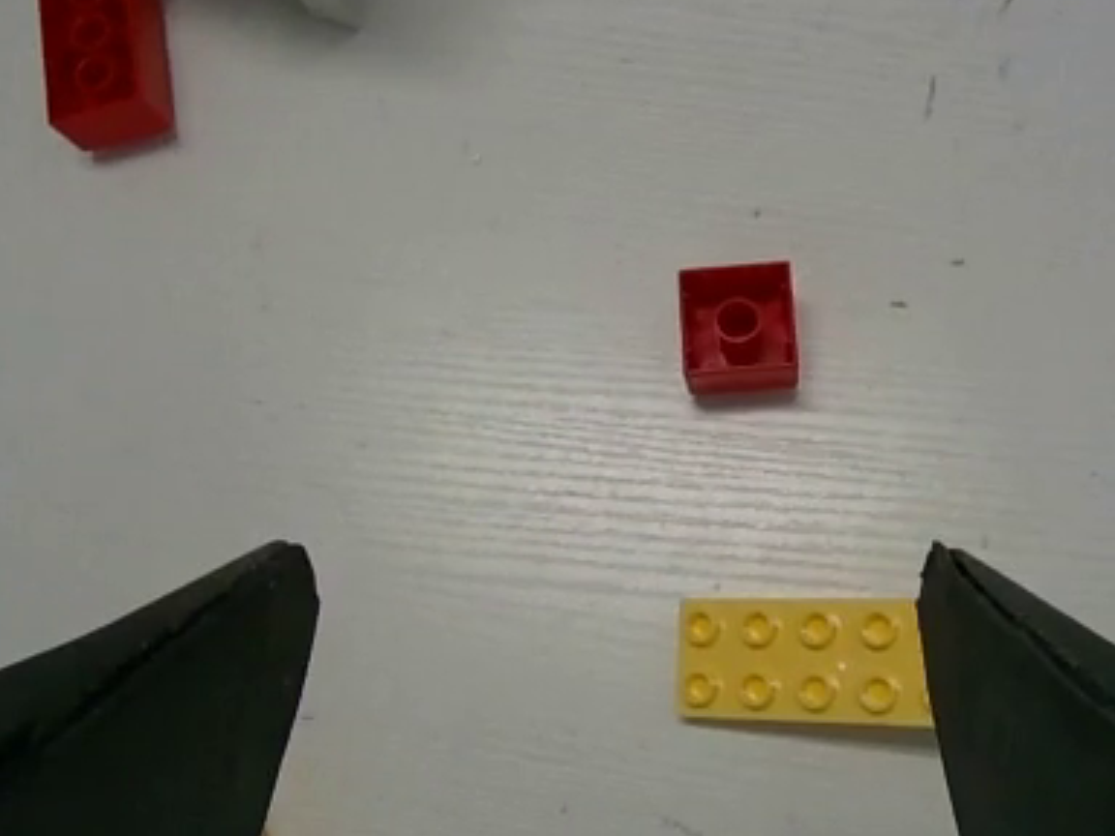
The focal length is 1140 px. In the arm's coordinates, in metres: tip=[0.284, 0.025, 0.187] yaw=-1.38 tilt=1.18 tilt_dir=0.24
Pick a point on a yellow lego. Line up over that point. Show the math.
Yellow lego: at (762, 660)
Spot straight below the gripper: (706, 684)
Offset right in the image ≈ 0.015 m
Offset up in the image ≈ 0.005 m
Image right, in the arm's axes = (cos(yaw), sin(yaw)) = (cos(-1.38), sin(-1.38)) = (0.190, -0.982)
Image up, in the arm's axes = (-sin(yaw), cos(yaw)) = (0.982, 0.190)
Move = offset right · image right + offset up · image up = 0.015 · (0.190, -0.982) + 0.005 · (0.982, 0.190) = (0.008, -0.014) m
New position = tip + move = (0.284, 0.025) + (0.008, -0.014) = (0.292, 0.011) m
Length of the move = √(0.008² + (-0.014)²) = 0.016 m
Lined up already (within 0.02 m)? 0.016 < 0.02, so yes
